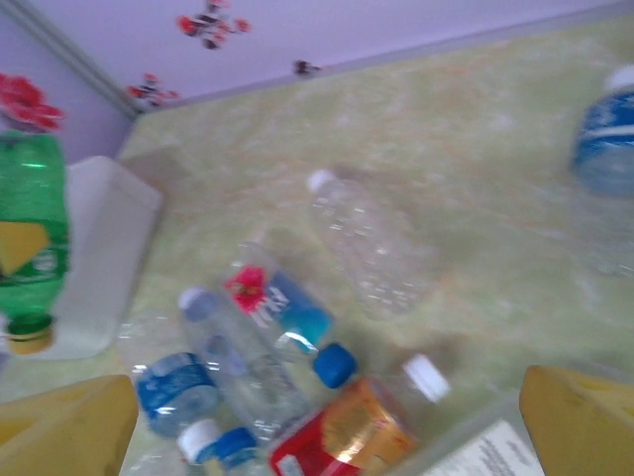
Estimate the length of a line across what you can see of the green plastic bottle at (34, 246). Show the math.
Physical size: about 15.9 cm
Edge pixels: (34, 135), (34, 351)
Apparent size = 351 - 135 = 216 px
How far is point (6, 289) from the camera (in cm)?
24.9
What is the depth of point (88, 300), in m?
0.446
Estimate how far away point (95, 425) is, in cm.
7.9
